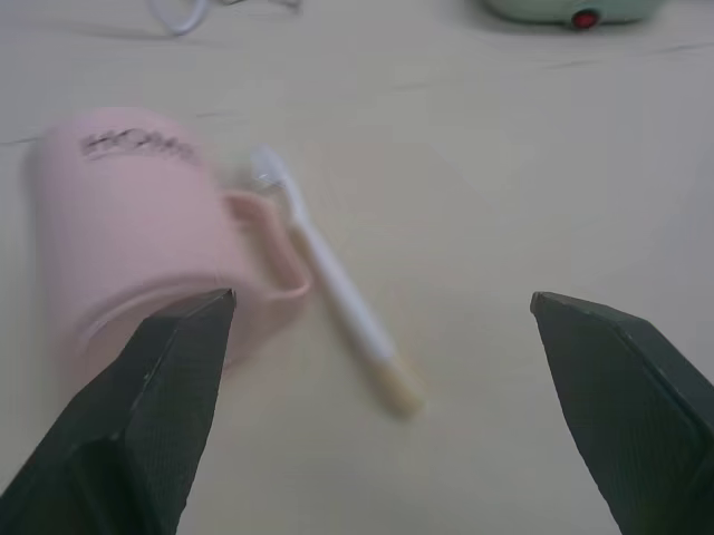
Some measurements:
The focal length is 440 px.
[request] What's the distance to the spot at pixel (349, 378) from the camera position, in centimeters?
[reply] 17.7
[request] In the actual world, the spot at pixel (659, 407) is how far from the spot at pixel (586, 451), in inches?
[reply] 0.9
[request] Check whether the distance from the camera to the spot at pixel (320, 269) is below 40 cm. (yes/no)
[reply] yes
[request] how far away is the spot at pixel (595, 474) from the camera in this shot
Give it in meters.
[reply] 0.077
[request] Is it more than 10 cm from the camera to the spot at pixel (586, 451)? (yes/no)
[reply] no
